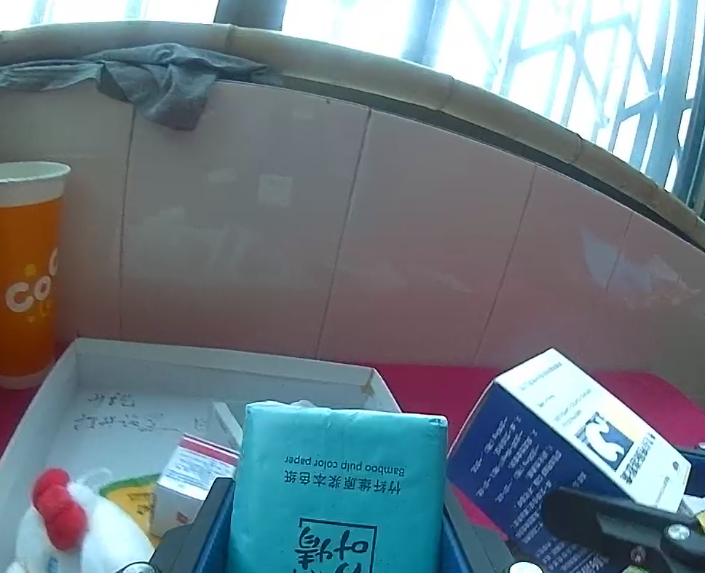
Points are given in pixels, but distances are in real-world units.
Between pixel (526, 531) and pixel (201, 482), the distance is 14.2 centimetres.
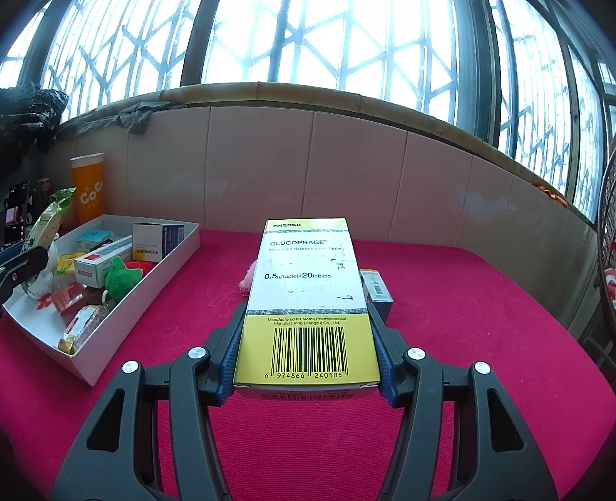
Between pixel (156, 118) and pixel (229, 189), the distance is 22.8 centimetres.
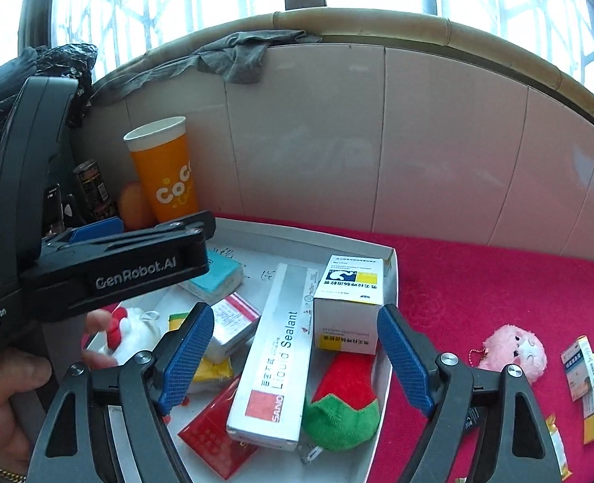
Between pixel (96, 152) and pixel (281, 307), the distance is 49.2 centimetres.
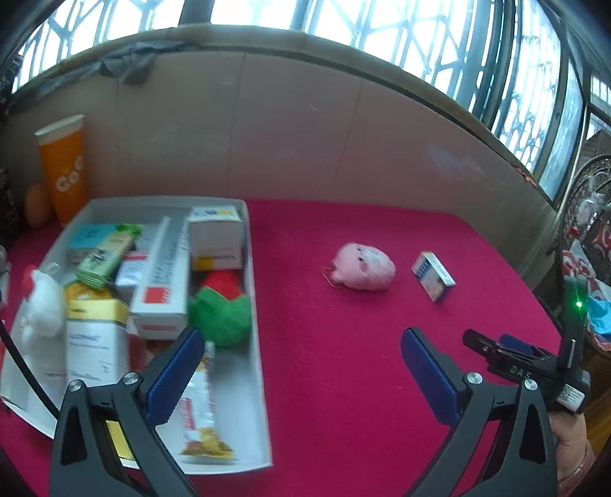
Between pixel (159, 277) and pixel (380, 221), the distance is 38.7 centimetres.
